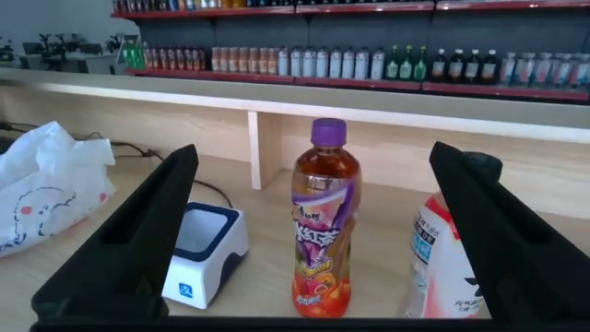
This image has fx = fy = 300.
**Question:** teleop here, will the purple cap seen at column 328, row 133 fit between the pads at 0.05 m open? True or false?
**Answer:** true

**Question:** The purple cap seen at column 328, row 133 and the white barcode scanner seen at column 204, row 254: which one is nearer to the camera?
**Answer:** the purple cap

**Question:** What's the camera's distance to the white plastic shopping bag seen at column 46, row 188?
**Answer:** 44.6 cm

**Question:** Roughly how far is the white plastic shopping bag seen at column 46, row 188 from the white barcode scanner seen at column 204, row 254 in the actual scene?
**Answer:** 29.5 cm

